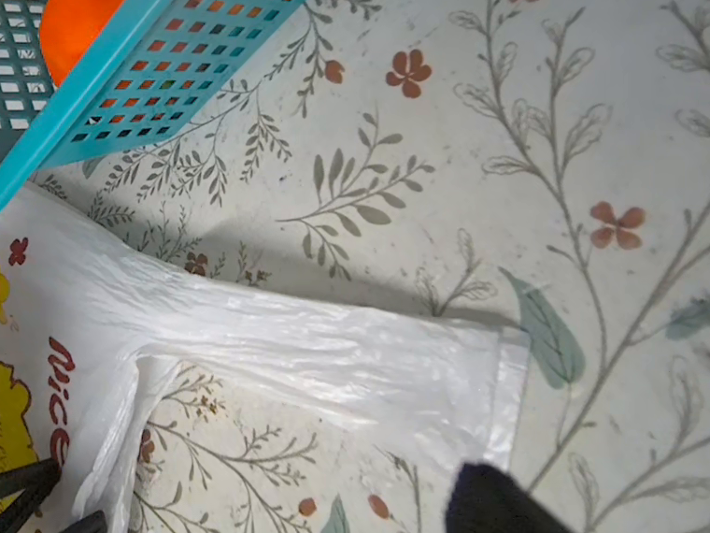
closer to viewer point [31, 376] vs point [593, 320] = point [593, 320]
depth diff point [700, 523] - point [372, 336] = -3 cm
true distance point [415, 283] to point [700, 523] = 9 cm
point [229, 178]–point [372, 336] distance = 9 cm
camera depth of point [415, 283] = 24 cm
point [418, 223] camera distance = 24 cm
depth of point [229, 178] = 28 cm
